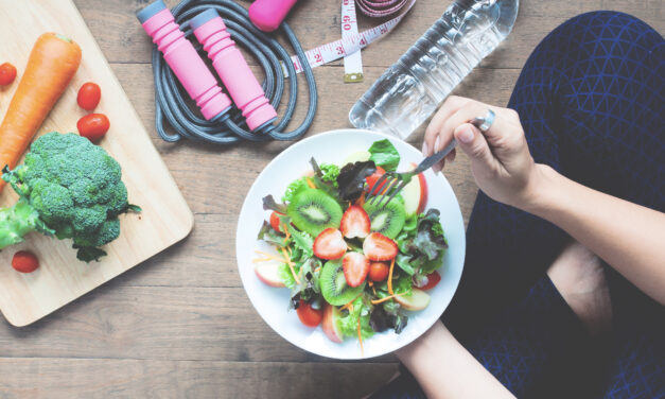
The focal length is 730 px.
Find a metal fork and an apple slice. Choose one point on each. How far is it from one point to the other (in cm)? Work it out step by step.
Metal fork: at (405, 177), depth ≈ 66.3 cm
Apple slice: at (415, 194), depth ≈ 72.4 cm
Difference in the image plane ≈ 2.1 cm
Depth difference = 72.4 - 66.3 = 6.1 cm
Straight-line distance = √(difference in the image plane² + depth difference²) = √(2.1² + 6.1²) = 6.5 cm
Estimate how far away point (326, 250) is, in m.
0.70
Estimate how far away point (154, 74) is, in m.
0.81
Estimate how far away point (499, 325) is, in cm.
75.9
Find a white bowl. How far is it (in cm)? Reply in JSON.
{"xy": [280, 296], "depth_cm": 74.1}
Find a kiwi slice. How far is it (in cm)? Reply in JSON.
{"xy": [314, 211], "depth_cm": 71.9}
